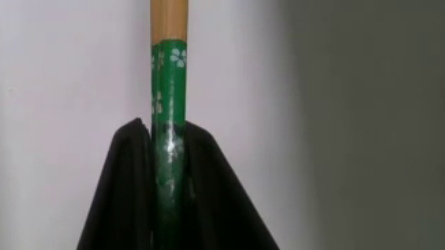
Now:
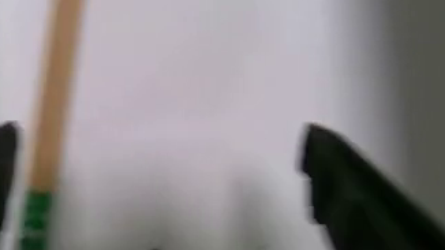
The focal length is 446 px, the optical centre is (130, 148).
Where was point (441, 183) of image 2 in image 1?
[368, 118]
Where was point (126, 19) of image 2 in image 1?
out of view
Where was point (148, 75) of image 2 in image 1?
[121, 39]
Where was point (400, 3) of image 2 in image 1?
out of view
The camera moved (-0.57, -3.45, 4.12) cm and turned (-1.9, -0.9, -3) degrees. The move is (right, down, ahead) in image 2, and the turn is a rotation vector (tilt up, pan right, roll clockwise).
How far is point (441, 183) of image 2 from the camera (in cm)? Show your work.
In image 1: (368, 118)
Lens distortion: too large to triangulate
Depth ≈ 20.5 cm
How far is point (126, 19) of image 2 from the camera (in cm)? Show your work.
In image 1: out of view, so can't triangulate
Depth ≈ 19.4 cm
